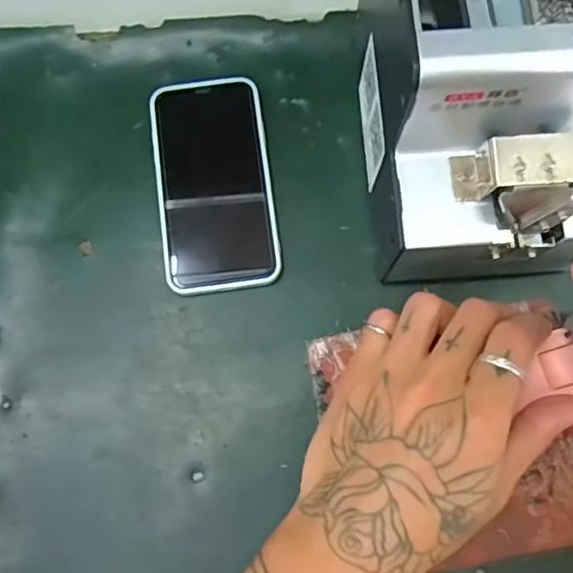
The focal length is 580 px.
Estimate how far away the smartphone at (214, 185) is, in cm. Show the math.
Edge pixels: (198, 82), (227, 290)
Physical size parallel to the image plane ≈ 14.0 cm
Size in pixels = sqrt((227 - 198)^2 + (290 - 82)^2) = 210 px
Depth = focal length * physical size / size in pixels = 580 * 14.0 / 210 = 38.7 cm
